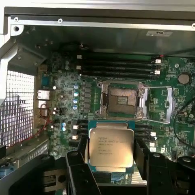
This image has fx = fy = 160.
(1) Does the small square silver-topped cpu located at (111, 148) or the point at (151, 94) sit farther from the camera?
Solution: the point at (151, 94)
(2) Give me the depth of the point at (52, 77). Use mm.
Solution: 335 millimetres
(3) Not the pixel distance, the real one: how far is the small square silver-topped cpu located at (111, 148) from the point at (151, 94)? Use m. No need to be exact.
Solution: 0.21 metres
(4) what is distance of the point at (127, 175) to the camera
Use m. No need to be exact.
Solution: 0.32 metres
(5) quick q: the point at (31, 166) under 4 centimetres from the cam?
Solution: no
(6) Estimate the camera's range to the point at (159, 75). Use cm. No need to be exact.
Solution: 31 centimetres
